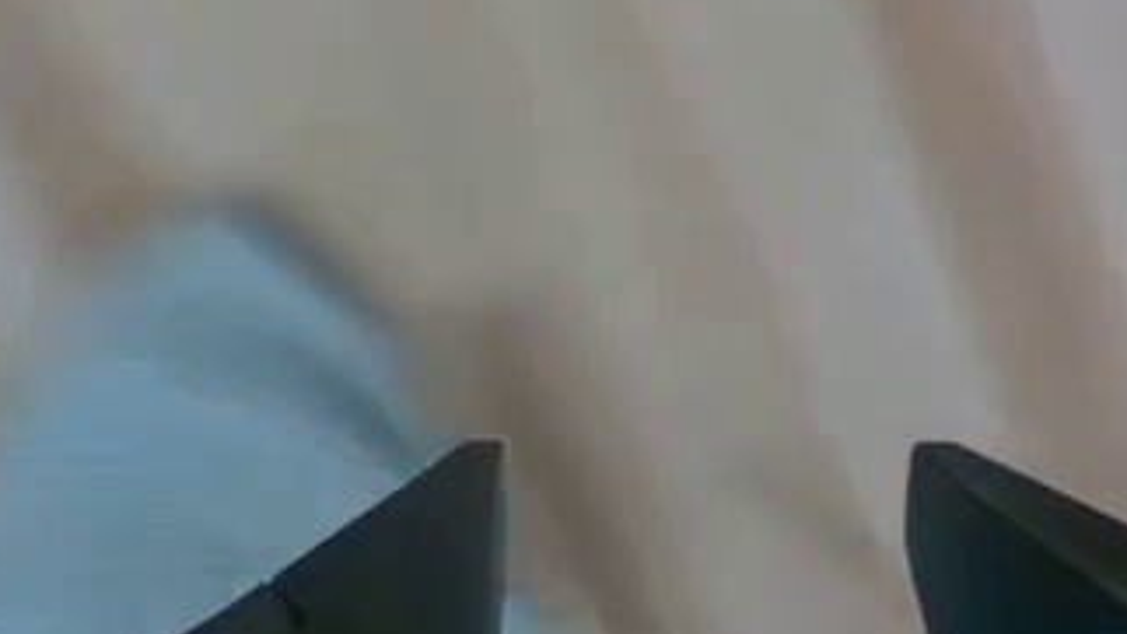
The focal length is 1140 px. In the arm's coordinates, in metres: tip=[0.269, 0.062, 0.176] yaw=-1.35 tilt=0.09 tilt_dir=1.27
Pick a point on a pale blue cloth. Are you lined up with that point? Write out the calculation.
Pale blue cloth: at (159, 509)
Where the gripper would land: (702, 131)
Offset right in the image ≈ -0.153 m
Offset up in the image ≈ -0.111 m
Image right, in the arm's axes = (cos(yaw), sin(yaw)) = (cos(-1.35), sin(-1.35)) = (0.219, -0.976)
Image up, in the arm's axes = (-sin(yaw), cos(yaw)) = (0.976, 0.219)
Move = offset right · image right + offset up · image up = -0.153 · (0.219, -0.976) + (-0.111) · (0.976, 0.219) = (-0.142, 0.125) m
Goal = tip + move = (0.269, 0.062) + (-0.142, 0.125) = (0.127, 0.187) m
Length of the move = √((-0.142)² + 0.125²) = 0.189 m
Lined up (within 0.02 m)? 0.189 ≥ 0.02, so no
